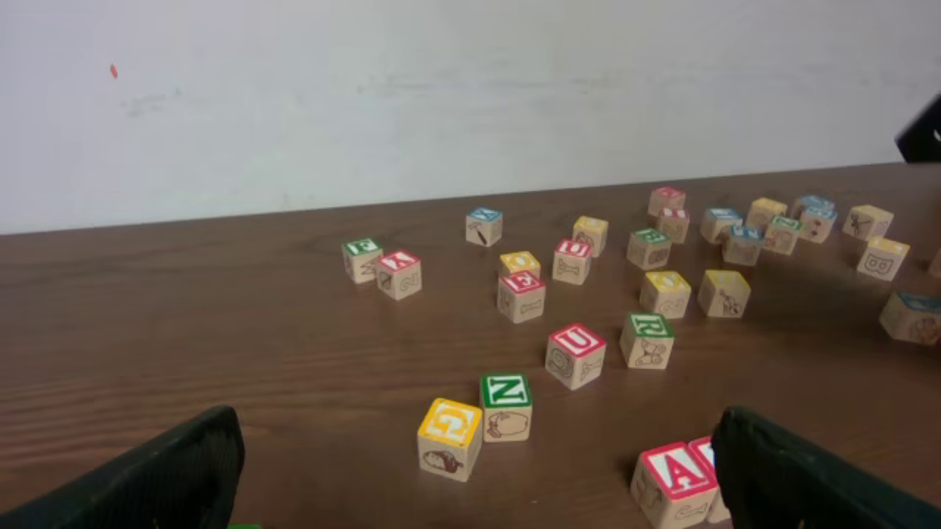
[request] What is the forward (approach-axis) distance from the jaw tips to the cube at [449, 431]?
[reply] Approximately 0.128 meters.
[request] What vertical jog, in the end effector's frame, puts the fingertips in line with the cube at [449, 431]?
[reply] 0.129 meters down.
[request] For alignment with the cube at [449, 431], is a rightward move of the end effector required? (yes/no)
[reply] No.
